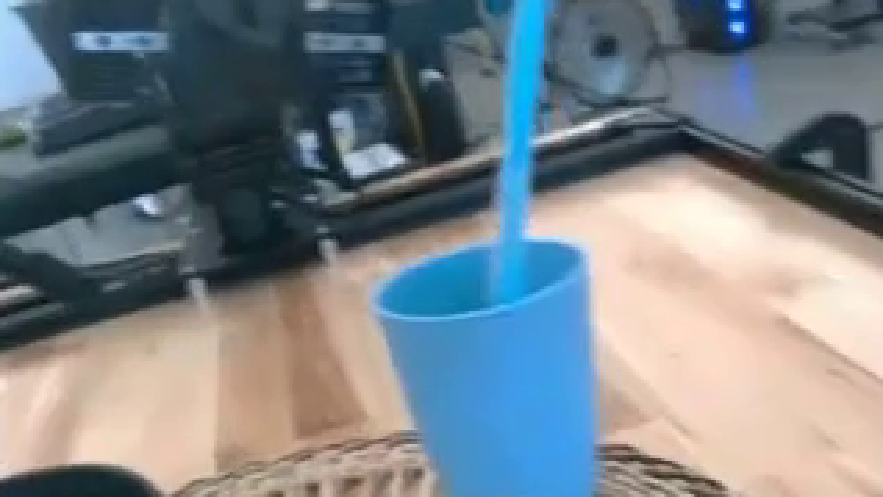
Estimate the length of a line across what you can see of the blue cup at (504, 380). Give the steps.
True size ~ 6.7 cm
Edge pixels: (408, 404), (592, 360)
Apparent size = sqrt((592 - 408)**2 + (404 - 360)**2) = 189 px
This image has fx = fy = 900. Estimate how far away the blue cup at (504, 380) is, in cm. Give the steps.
Distance = focal length * true size / apparent size = 900 * 6.7 / 189 = 31.9 cm
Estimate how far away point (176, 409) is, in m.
0.549
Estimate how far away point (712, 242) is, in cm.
58.6
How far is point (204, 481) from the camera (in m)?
0.454
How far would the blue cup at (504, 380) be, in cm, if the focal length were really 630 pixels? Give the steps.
Distance = focal length * true size / apparent size = 630 * 6.7 / 189 = 22.3 cm
